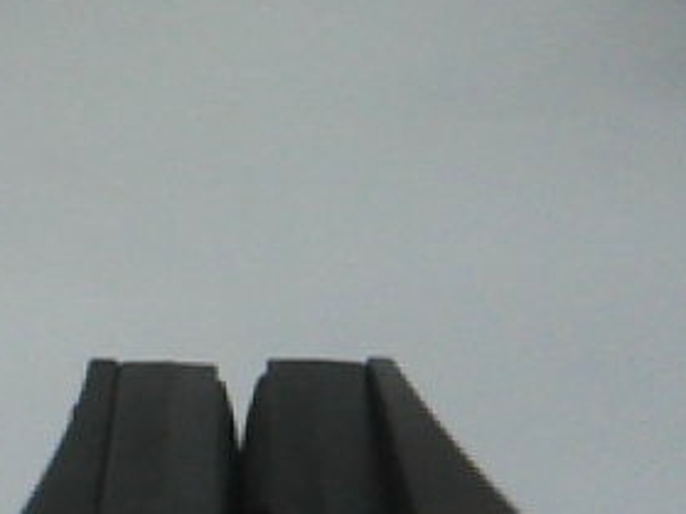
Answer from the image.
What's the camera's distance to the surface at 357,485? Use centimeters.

Approximately 12.0 cm.

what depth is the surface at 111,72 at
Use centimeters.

Close to 202.5 cm.

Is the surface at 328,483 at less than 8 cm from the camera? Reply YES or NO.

NO

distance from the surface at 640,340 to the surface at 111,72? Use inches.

Around 38.7 in.

